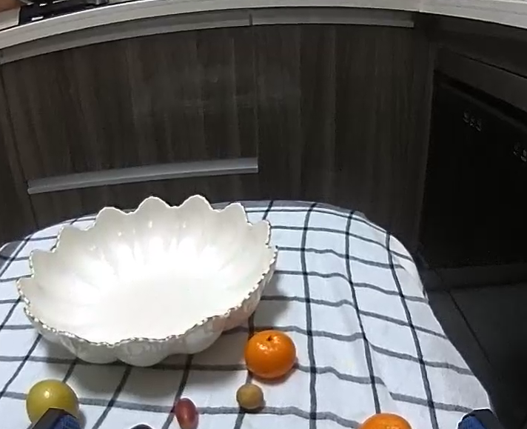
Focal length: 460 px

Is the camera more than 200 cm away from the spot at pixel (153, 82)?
No.

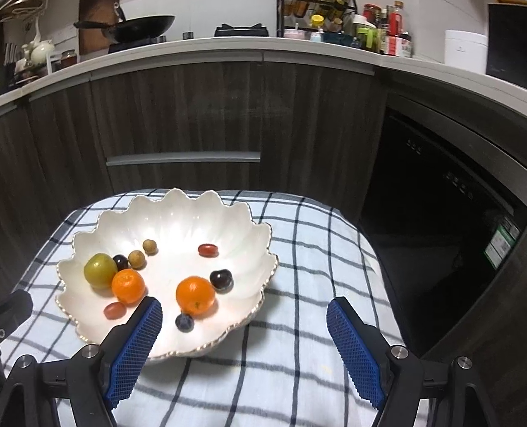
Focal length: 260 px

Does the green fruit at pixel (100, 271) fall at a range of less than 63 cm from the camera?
Yes.

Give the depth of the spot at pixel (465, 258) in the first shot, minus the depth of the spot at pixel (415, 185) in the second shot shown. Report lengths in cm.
27.7 cm.

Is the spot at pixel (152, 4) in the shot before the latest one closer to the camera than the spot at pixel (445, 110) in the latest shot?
No.

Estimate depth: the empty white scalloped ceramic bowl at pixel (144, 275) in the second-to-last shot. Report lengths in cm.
54.8 cm.

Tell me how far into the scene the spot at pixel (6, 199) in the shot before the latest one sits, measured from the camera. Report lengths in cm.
105.8 cm.

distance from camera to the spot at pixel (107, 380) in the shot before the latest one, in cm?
39.5 cm.

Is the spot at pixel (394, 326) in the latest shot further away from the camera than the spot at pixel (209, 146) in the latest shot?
No.

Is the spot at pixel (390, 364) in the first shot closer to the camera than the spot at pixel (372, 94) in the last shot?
Yes.

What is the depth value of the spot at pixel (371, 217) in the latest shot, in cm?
86.4 cm.

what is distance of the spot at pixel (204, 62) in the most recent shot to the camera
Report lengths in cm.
65.7 cm.

